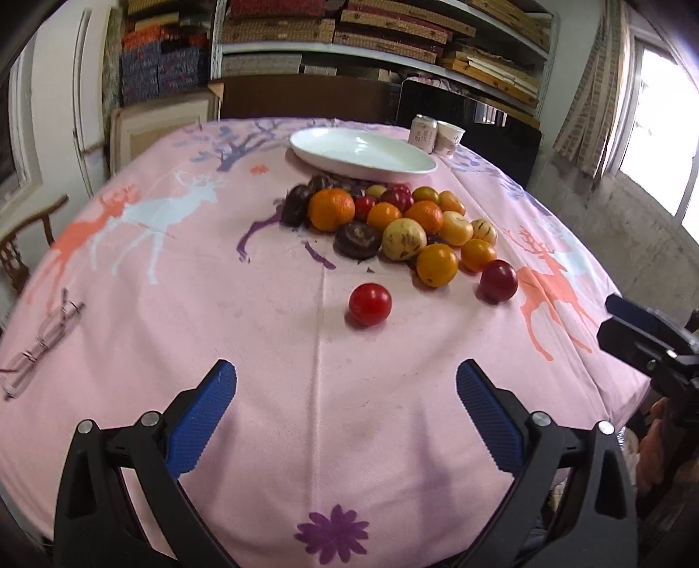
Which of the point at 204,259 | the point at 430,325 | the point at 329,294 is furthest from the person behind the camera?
the point at 204,259

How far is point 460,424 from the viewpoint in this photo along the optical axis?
0.137 m

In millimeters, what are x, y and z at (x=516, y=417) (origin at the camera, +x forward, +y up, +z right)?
(65, -41, 54)

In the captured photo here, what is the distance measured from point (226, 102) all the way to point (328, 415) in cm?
140.2

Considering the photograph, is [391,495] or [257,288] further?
[257,288]

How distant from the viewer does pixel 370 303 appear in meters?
0.188

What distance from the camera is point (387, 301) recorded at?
19.1cm

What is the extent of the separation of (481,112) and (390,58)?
552 millimetres

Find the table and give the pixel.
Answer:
(262, 306)

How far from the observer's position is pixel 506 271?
0.686 ft

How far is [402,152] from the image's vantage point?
0.489 metres

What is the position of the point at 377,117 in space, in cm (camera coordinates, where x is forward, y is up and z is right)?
(115.0, 85.4, 15.9)

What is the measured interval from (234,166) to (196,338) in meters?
0.400

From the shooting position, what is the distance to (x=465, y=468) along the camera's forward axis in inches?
4.55

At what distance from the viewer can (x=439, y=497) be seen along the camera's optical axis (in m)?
0.105

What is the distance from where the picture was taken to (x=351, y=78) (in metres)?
1.012

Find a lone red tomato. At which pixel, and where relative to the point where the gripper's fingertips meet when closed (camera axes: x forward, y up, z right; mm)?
(369, 304), offset (57, 23, 17)

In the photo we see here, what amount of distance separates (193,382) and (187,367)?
0.046 ft

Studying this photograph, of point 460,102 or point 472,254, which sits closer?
point 472,254
